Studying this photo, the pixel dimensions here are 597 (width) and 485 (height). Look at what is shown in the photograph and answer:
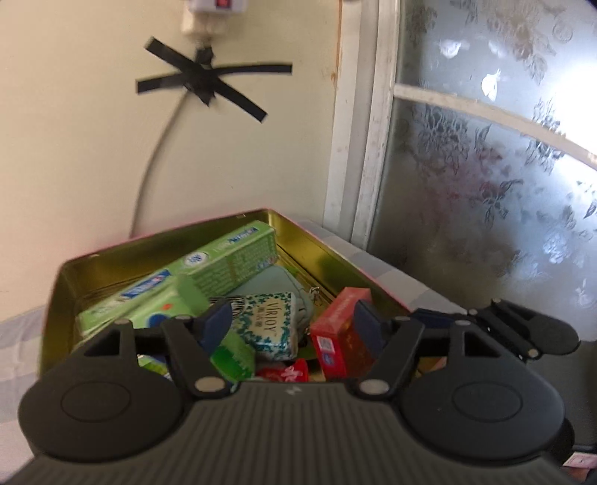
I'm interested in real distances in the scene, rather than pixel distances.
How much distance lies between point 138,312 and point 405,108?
47.8 centimetres

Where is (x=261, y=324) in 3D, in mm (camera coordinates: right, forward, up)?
(-23, 201, -63)

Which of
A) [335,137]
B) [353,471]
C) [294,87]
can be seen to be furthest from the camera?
[335,137]

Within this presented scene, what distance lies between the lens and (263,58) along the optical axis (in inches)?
13.44

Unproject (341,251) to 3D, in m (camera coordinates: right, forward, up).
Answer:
(0.077, 0.423, -0.017)

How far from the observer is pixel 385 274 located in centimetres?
37.2

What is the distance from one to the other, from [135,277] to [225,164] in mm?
202

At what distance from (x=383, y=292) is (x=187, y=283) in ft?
0.562

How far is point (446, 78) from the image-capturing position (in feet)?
1.097

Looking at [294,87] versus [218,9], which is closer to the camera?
[218,9]

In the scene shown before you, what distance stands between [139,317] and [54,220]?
0.246 meters

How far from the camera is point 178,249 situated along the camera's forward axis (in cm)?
33.8

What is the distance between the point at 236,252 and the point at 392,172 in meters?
0.364

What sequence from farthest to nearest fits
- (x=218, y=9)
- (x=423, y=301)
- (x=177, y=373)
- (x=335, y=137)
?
1. (x=335, y=137)
2. (x=423, y=301)
3. (x=218, y=9)
4. (x=177, y=373)

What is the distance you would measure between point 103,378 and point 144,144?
0.319 meters

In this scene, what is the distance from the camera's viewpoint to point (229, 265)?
24.6 centimetres

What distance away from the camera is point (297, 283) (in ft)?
0.887

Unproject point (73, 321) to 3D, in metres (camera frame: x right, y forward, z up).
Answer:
(-0.261, 0.248, -0.097)

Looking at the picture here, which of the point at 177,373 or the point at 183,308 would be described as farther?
the point at 183,308

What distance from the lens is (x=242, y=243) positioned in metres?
0.255

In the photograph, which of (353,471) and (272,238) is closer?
(353,471)

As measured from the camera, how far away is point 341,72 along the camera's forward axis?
423mm

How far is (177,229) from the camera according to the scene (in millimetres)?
335
